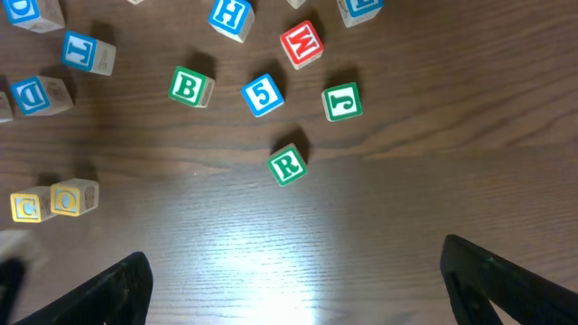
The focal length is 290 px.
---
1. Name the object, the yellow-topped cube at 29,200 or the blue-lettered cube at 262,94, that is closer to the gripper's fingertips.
blue-lettered cube
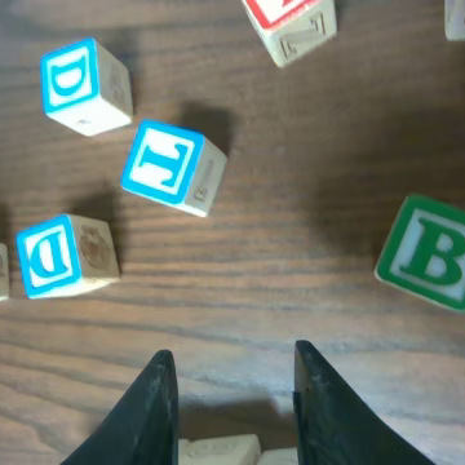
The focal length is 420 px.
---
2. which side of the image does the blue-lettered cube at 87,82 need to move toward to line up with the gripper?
right
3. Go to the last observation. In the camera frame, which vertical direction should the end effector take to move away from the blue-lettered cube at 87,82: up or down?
down
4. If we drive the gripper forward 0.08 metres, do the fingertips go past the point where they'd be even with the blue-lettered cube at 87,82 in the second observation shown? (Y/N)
N
